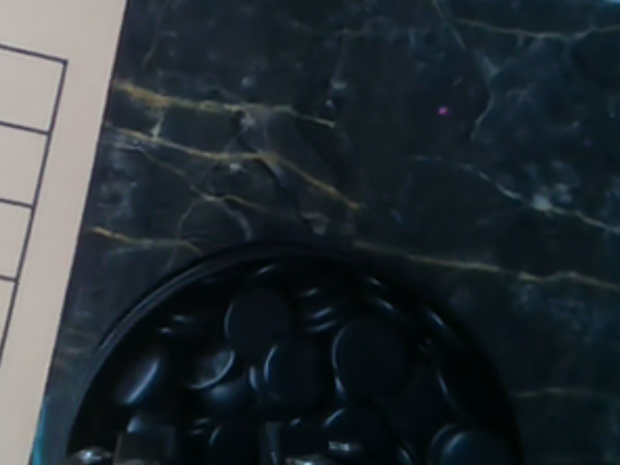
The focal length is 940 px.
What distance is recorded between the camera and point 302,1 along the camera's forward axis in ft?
1.015

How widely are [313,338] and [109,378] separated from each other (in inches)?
2.29

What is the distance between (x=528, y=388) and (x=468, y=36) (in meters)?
0.120

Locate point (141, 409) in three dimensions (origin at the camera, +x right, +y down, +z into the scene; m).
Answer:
(-0.047, 0.049, 0.262)

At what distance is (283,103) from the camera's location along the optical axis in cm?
30.9

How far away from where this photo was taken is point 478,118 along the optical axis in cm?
32.1

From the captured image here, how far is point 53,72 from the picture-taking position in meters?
0.296

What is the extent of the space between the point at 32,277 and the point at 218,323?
0.071m

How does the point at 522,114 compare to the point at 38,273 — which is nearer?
the point at 38,273

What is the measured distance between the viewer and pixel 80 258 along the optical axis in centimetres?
29.9

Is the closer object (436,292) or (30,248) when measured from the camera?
(30,248)

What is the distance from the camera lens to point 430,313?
0.268 m

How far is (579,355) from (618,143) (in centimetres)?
7.3

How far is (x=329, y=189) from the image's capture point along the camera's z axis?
0.313 m

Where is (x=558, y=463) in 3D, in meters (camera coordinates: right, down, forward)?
(0.083, 0.077, 0.331)

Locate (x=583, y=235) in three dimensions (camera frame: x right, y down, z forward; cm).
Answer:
(9.2, 0.1, 32.9)

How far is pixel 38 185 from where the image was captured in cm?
29.6

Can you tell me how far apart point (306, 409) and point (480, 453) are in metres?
0.049

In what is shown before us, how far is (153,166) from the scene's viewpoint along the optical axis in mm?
302

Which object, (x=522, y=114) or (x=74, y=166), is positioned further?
(x=522, y=114)

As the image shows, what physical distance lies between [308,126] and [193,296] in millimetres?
80
